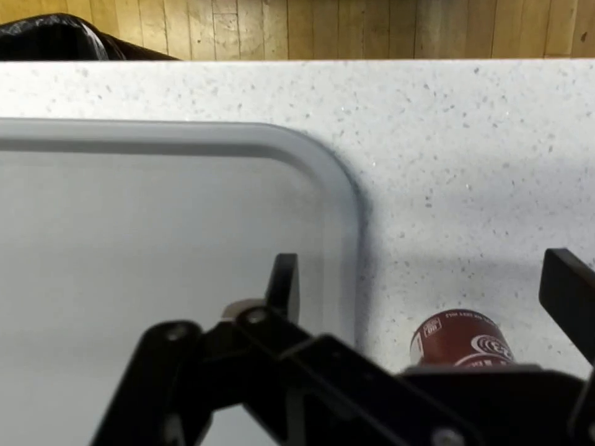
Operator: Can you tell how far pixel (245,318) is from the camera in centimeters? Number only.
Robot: 11.4
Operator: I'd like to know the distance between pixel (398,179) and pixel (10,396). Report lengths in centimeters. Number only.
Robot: 30.1
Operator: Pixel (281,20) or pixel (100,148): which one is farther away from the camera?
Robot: pixel (281,20)
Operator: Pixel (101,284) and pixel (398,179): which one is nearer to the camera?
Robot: pixel (398,179)
